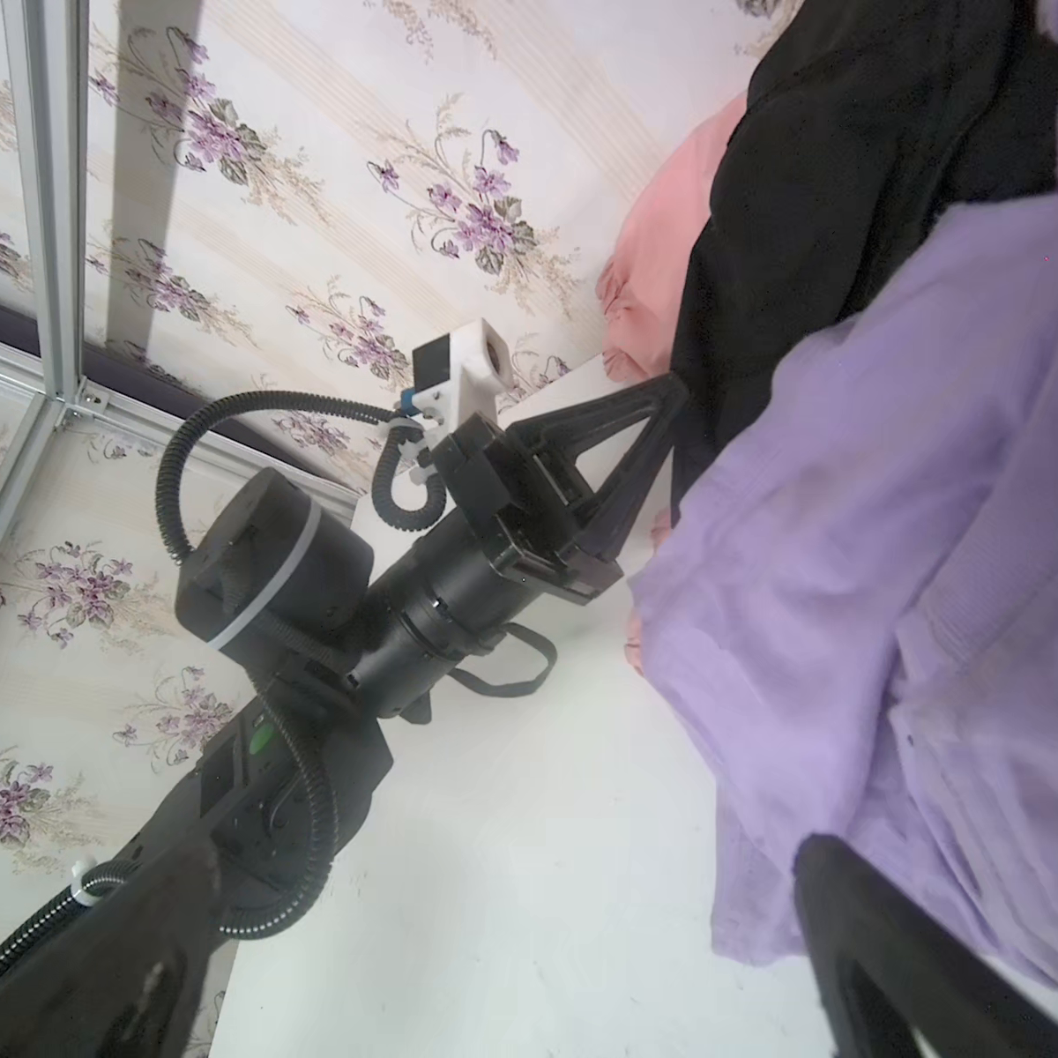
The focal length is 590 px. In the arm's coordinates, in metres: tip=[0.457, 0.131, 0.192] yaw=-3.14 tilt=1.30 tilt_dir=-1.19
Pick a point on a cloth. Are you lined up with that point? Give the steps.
Cloth: pixel (904, 100)
Going straight down, the gripper lands at: (967, 919)
Error right in the picture ≈ 0.102 m (measured parallel to the ground, though from here the point appears left of the landing spot)
Error up in the picture ≈ 0.197 m
Picture right, in the arm's axes = (cos(yaw), sin(yaw)) = (cos(-3.14), sin(-3.14)) = (-1.000, -0.002)
Picture up, in the arm's axes = (-sin(yaw), cos(yaw)) = (0.002, -1.000)
Move = error right * picture right + error up * picture up = 0.102 * (-1.000, -0.002) + 0.197 * (0.002, -1.000) = (-0.102, -0.197) m
Target = tip + move = (0.457, 0.131) + (-0.102, -0.197) = (0.355, -0.066) m
Distance to move = sqrt((-0.102)^2 + (-0.197)^2) = 0.222 m
Lined up (within 0.02 m)? 0.222 >= 0.02, so no
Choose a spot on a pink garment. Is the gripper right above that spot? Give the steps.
Pink garment: pixel (639, 288)
Going straight down, the gripper lands at: (967, 919)
Error right in the picture ≈ -0.031 m
Error up in the picture ≈ 0.309 m
Picture right, in the arm's axes = (cos(yaw), sin(yaw)) = (cos(-3.14), sin(-3.14)) = (-1.000, -0.002)
Picture up, in the arm's axes = (-sin(yaw), cos(yaw)) = (0.002, -1.000)
Move = error right * picture right + error up * picture up = -0.031 * (-1.000, -0.002) + 0.309 * (0.002, -1.000) = (0.032, -0.309) m
Target = tip + move = (0.457, 0.131) + (0.032, -0.309) = (0.489, -0.178) m
Distance to move = sqrt(0.032^2 + (-0.309)^2) = 0.311 m
Lined up (within 0.02 m)? 0.311 >= 0.02, so no
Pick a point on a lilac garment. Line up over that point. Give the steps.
Lilac garment: pixel (986, 592)
Going straight down, the gripper lands at: (967, 919)
Error right in the picture ≈ 0.059 m
Error up in the picture ≈ 0.052 m
Picture right, in the arm's axes = (cos(yaw), sin(yaw)) = (cos(-3.14), sin(-3.14)) = (-1.000, -0.002)
Picture up, in the arm's axes = (-sin(yaw), cos(yaw)) = (0.002, -1.000)
Move = error right * picture right + error up * picture up = 0.059 * (-1.000, -0.002) + 0.052 * (0.002, -1.000) = (-0.059, -0.052) m
Target = tip + move = (0.457, 0.131) + (-0.059, -0.052) = (0.398, 0.079) m
Distance to move = sqrt((-0.059)^2 + (-0.052)^2) = 0.079 m
Already lined up (within 0.02 m)? 0.079 >= 0.02, so no
